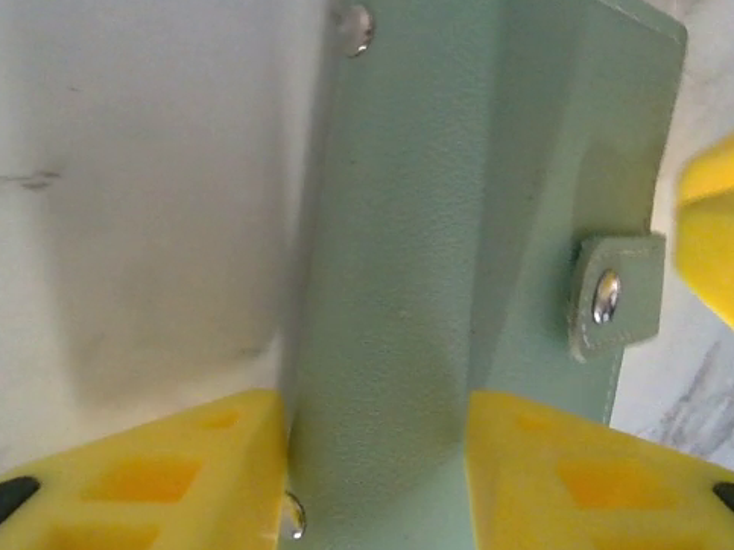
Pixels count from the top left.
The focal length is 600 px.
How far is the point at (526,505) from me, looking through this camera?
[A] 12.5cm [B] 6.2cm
B
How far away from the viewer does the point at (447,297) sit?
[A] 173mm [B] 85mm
B
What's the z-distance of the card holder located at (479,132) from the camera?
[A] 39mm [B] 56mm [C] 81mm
C
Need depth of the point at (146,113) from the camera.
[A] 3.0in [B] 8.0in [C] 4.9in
A
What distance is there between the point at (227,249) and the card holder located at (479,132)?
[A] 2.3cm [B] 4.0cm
B
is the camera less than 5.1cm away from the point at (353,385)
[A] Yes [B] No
B
